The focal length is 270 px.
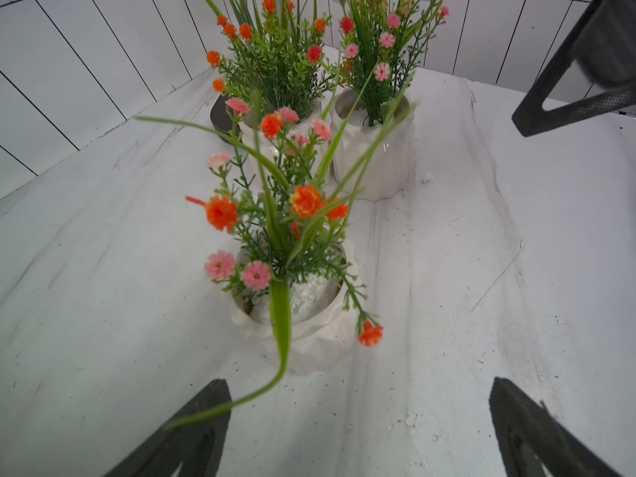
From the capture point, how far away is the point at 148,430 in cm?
20.3

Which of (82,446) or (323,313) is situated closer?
(323,313)

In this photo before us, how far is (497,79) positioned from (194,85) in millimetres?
523

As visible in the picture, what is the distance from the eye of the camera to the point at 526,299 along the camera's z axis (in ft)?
0.68

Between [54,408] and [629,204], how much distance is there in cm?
53.9

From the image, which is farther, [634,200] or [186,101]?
[186,101]

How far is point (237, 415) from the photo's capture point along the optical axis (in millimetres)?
199

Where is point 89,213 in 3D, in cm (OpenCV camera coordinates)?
(-24.4, -2.6, 33.0)

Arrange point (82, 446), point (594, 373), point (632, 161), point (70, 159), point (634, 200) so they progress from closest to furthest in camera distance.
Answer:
point (594, 373) → point (82, 446) → point (634, 200) → point (632, 161) → point (70, 159)

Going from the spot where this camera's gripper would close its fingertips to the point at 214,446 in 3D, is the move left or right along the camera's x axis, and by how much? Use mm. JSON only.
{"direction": "left", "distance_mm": 46}

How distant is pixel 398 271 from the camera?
240mm

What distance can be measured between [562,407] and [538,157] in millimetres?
258

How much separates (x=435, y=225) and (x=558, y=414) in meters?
0.17

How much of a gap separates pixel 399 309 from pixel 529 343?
0.338 ft

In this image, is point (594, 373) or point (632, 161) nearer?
point (594, 373)

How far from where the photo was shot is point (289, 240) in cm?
11.9

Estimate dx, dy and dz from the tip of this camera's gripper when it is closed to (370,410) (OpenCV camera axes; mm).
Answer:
(25, 64, 92)

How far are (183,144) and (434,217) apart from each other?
0.33m

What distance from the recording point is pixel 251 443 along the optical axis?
18.9 cm

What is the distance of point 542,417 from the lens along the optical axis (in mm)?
66

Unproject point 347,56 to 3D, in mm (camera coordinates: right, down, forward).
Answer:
(23, -123, 193)

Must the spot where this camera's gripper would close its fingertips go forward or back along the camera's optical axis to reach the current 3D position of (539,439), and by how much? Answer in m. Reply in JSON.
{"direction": "back", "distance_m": 0.033}

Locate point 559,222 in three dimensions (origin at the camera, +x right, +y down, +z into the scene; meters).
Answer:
(0.247, -0.016, 0.241)

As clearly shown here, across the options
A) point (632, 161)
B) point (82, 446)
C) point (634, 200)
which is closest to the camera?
point (82, 446)

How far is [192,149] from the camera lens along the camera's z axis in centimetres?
37.3

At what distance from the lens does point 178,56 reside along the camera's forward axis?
0.50 metres

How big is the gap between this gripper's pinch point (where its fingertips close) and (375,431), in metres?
0.12
